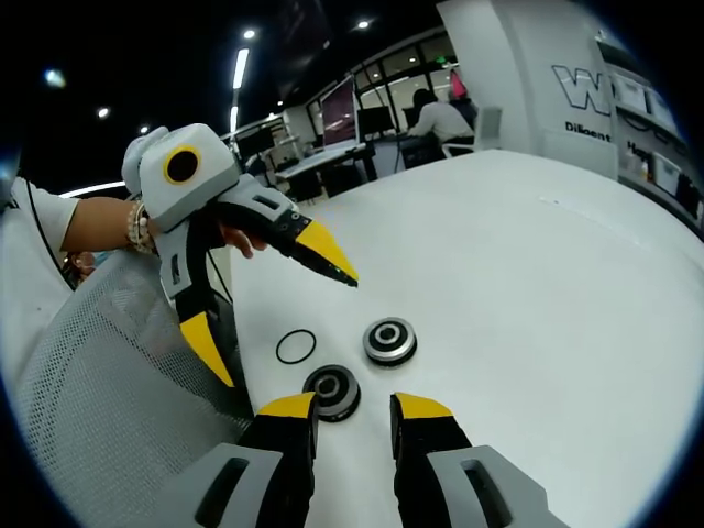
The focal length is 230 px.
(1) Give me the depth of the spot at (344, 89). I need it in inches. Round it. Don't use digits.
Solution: Twenty-two inches.
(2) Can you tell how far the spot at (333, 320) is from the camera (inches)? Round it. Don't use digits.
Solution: Nine inches.
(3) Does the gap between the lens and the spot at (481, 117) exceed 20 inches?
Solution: Yes.
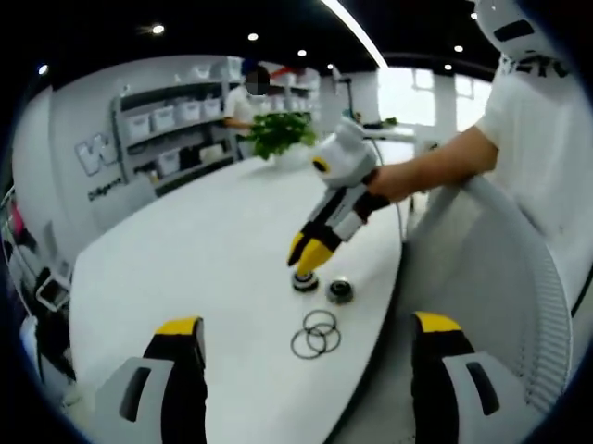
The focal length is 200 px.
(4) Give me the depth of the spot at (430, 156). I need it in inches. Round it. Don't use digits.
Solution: Ten inches.
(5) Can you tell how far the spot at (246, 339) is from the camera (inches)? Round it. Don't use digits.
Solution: Nine inches.
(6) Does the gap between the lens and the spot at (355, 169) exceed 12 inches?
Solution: No.
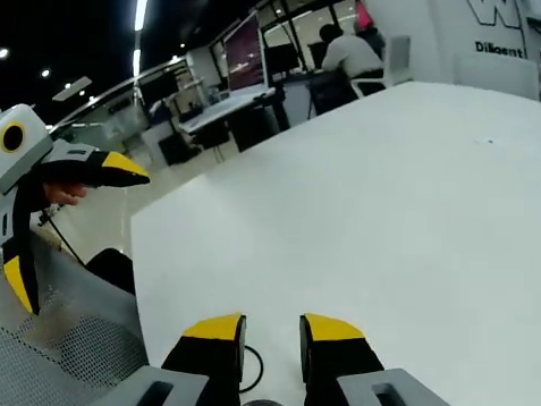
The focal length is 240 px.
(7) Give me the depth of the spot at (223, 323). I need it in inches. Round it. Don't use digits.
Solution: Four inches.
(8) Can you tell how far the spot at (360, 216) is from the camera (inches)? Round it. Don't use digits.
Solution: Eleven inches.
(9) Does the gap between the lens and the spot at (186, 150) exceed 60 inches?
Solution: Yes.
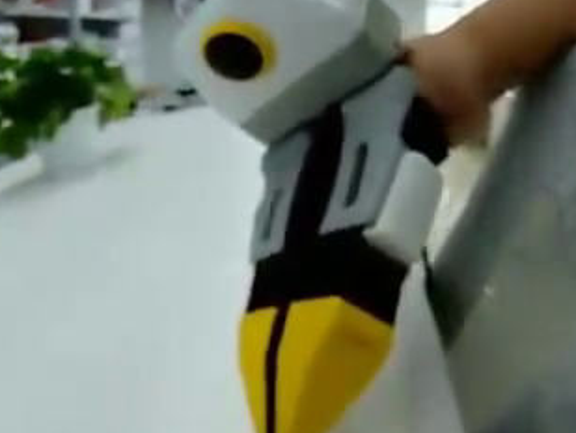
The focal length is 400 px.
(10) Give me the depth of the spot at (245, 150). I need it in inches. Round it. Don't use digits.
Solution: Twenty-eight inches.
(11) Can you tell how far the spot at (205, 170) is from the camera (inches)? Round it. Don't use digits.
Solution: Twenty-three inches.
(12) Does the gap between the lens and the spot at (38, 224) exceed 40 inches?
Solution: No.
